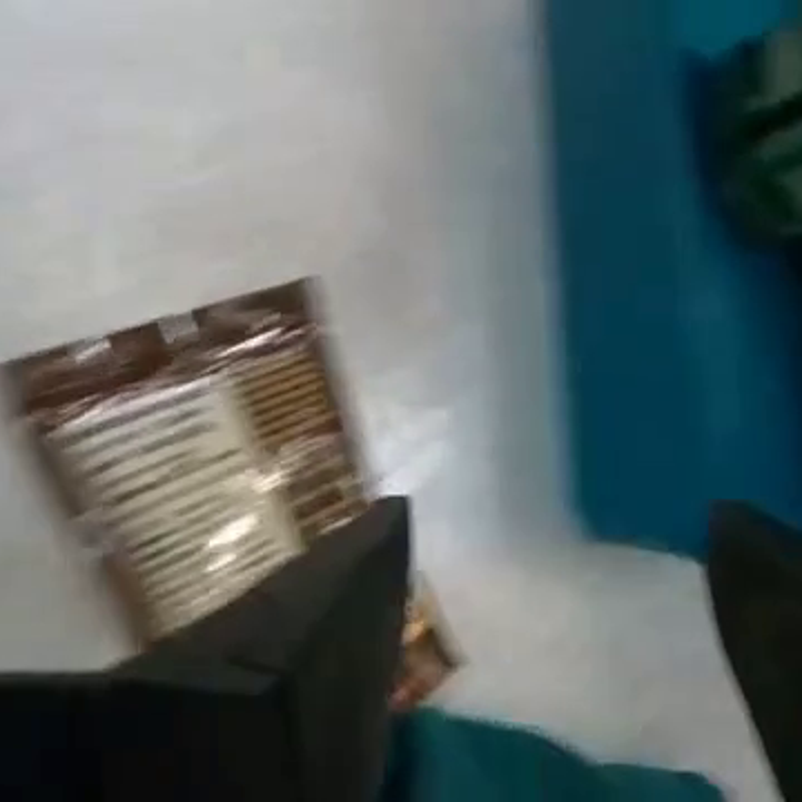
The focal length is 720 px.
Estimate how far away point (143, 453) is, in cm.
17.5
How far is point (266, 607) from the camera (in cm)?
6.9
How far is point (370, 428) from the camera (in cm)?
21.4
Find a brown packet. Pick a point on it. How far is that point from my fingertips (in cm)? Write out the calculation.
Where the fingertips would meet: at (566, 534), depth: about 11.0 cm
Brown packet: at (179, 411), depth: about 18.2 cm
Ahead = object depth - fingertip depth = 18.2 - 11.0 = 7.2 cm
Right of the fingertips: about -9.1 cm
Down from the fingertips: about -1.8 cm
Distance = sqrt(ahead^2 + right^2 + down^2) = sqrt(7.2^2 + (-9.1)^2 + (-1.8)^2) = 11.7 cm
